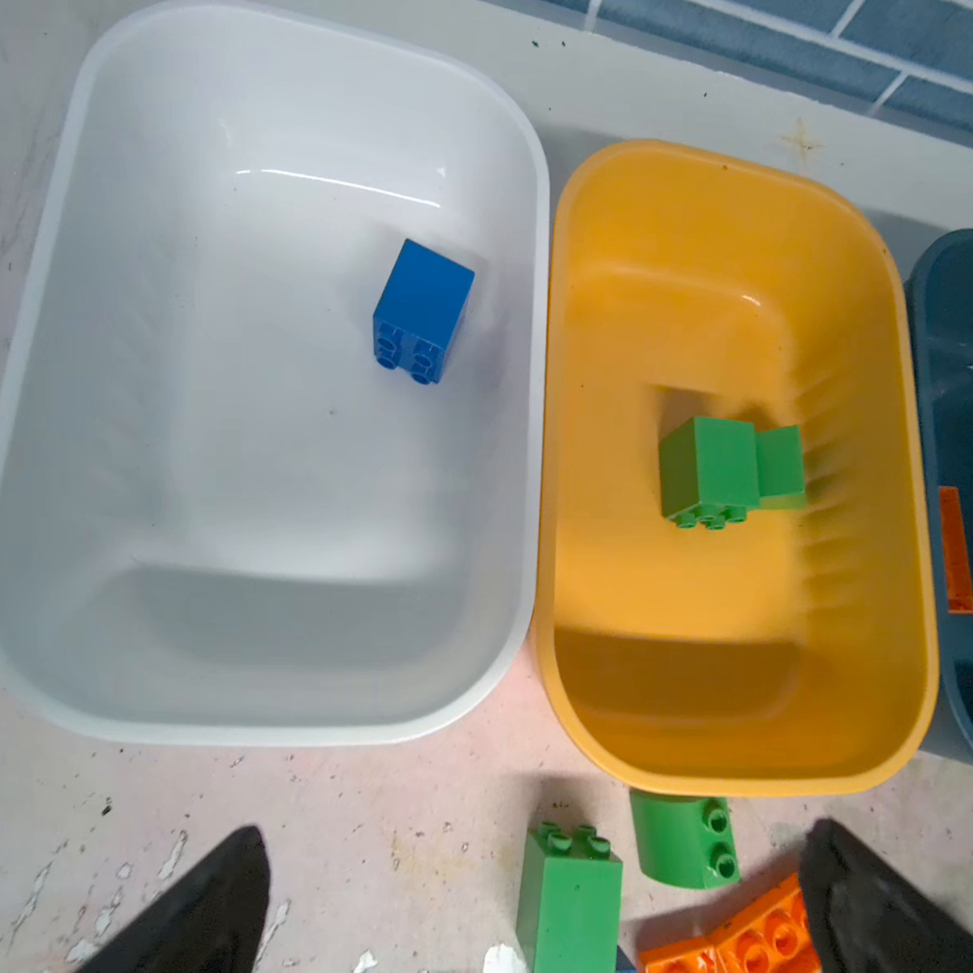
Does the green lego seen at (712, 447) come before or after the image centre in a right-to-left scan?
before

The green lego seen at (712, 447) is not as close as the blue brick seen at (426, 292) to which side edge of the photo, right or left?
left

